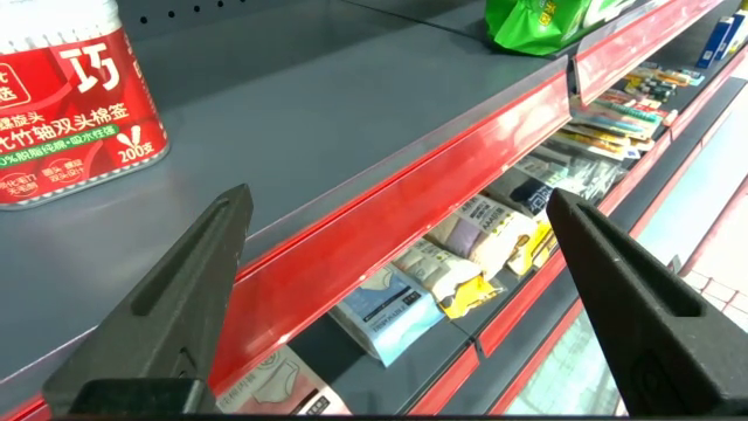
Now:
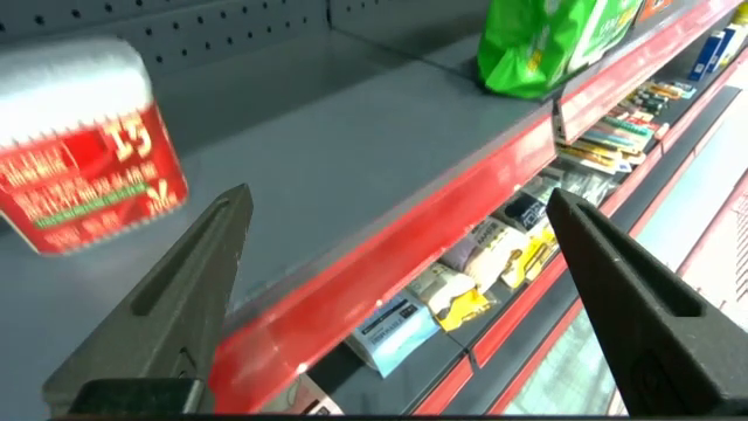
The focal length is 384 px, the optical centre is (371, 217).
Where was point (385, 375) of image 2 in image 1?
[387, 365]
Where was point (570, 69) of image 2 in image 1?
[586, 24]
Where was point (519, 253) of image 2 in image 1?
[526, 238]
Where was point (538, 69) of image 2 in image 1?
[551, 22]
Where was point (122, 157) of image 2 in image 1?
[83, 89]
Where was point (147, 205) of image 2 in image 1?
[118, 151]
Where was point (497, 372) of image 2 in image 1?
[503, 364]
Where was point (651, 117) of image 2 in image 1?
[659, 104]
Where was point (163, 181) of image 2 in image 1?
[135, 126]
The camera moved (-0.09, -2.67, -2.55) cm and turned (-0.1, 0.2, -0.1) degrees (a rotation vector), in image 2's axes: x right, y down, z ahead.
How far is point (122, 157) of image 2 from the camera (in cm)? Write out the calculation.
Match in image 1: (83, 89)
Lens distortion: small
Without the rotation = (83, 89) rotated by (0.1, -0.2, 0.1) degrees = (81, 87)
Disparity in y = 87 - 157 = -70 px
Pixels from centre = 87 - 217 = -130 px
Depth = (focal length × move down - pixels from centre × move ahead) / disparity = (384 × (-2.67) - (-130) × (-2.55)) / (-70) = (-1025.28 - 331.5) / (-70) = -1356.78 / (-70) = 19.4 cm
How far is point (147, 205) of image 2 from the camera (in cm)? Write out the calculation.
Match in image 1: (118, 151)
Lens distortion: small
Without the rotation = (118, 151) rotated by (0.1, -0.2, 0.1) degrees = (116, 150)
Disparity in y = 150 - 205 = -55 px
Pixels from centre = 150 - 217 = -67 px
Depth = (focal length × move down - pixels from centre × move ahead) / disparity = (384 × (-2.67) - (-67) × (-2.55)) / (-55) = (-1025.28 - 170.85) / (-55) = -1196.13 / (-55) = 21.7 cm
